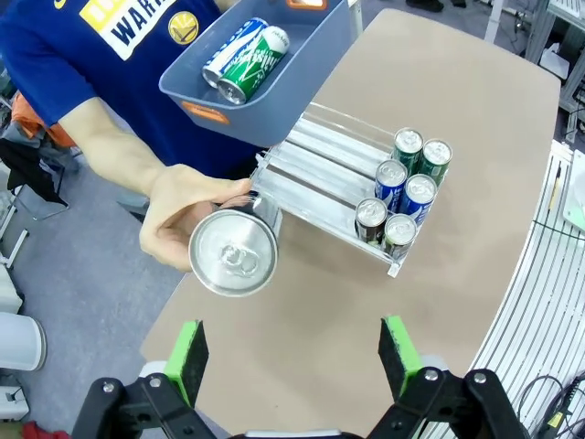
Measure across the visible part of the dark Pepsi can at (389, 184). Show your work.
True size ≈ 4.8 cm
Opposite edges: (375, 181), (403, 188)
Size in pixels = √((403 - 375)² + (188 - 181)²) = 29 px
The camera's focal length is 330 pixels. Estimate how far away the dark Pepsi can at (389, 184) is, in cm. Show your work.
Distance from the camera = focal length · true size / size in pixels = 330 · 4.8 / 29 = 54.6 cm
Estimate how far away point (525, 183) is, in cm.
60.1
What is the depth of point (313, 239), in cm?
66.2
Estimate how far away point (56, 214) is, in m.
2.02
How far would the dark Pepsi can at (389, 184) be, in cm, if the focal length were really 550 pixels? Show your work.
Distance from the camera = focal length · true size / size in pixels = 550 · 4.8 / 29 = 91.0 cm
